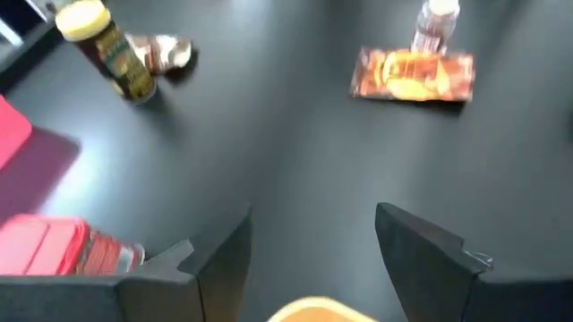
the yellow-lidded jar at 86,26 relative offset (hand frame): left 21.0 cm, up 8.6 cm, forward 21.4 cm
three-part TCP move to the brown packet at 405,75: right 12.0 cm, up 3.8 cm, forward 24.6 cm
